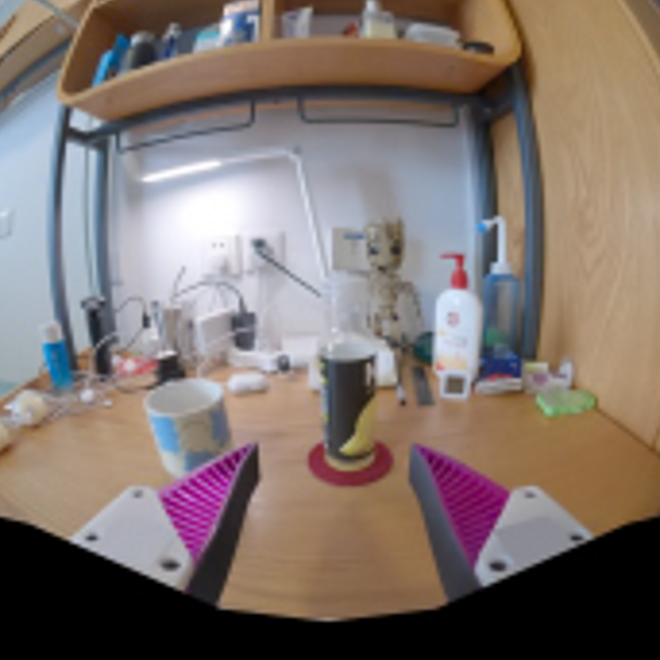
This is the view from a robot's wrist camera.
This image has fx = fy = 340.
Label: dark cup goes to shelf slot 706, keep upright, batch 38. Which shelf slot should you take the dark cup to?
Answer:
Shelf slot 706
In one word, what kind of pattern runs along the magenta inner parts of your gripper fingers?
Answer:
Ribs
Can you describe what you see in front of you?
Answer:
I see a cluttered wooden desk with a dark cup on a red coaster between my gripper fingers, a blue and white mug to the left, and bottles, cables and a figurine towards the back under a shelf.
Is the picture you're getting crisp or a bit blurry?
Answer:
It's a bit blurry, with little fine detail visible.
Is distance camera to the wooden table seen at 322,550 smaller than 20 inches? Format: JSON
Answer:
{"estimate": true}
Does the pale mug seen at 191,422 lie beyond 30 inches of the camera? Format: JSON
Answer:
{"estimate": false}
